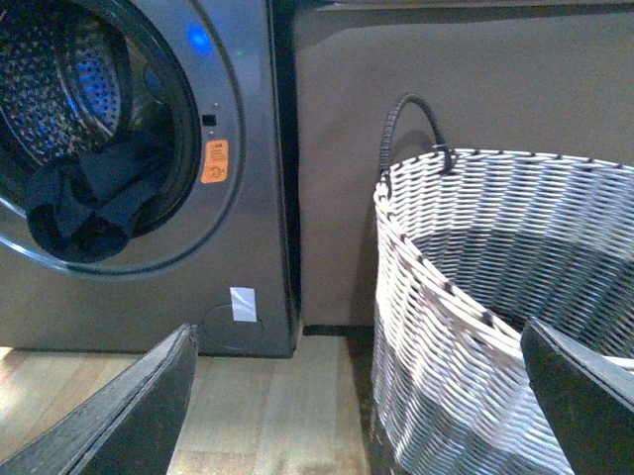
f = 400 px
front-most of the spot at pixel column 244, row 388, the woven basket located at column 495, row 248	the woven basket located at column 495, row 248
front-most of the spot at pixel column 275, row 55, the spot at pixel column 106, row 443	the spot at pixel column 106, row 443
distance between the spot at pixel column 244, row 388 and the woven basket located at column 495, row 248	496 mm
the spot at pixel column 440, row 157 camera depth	522 mm
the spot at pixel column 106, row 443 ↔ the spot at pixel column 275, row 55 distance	502 mm
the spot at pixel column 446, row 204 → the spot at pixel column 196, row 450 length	554 mm
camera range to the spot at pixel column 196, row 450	638 mm
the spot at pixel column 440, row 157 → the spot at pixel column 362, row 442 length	454 mm
